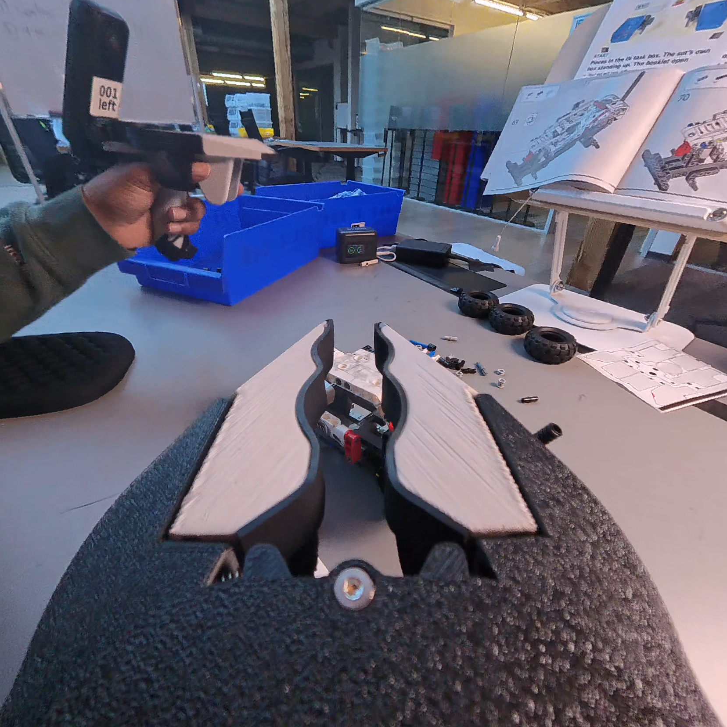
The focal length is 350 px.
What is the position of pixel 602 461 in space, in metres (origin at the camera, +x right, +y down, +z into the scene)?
(0.194, 0.079, 0.291)

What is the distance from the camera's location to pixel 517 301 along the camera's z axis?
1.814 ft

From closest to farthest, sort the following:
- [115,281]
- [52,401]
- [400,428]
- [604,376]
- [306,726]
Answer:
[306,726] → [400,428] → [52,401] → [604,376] → [115,281]

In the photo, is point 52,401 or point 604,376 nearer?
point 52,401

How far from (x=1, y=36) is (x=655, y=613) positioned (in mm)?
2766

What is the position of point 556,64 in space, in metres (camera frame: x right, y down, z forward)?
(0.260, -0.405, 0.480)

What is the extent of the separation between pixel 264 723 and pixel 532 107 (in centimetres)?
65.1

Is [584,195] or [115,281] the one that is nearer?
[584,195]

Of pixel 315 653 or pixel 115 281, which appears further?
pixel 115 281

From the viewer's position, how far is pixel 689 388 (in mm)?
372

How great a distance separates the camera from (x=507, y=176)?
1.648ft

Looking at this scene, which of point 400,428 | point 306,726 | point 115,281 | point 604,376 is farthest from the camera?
point 115,281

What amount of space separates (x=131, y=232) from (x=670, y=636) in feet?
1.416

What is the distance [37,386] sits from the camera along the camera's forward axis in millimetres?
315

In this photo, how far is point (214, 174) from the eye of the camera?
335 mm

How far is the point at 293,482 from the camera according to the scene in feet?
0.235

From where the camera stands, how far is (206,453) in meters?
0.078

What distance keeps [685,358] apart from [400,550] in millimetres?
418

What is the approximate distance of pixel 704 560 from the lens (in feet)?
0.741

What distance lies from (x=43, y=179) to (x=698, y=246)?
17.744 feet

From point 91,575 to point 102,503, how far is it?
23.9 centimetres

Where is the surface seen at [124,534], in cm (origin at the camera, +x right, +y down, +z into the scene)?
(-4.2, 3.0, 6.2)

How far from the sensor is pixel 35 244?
304 millimetres
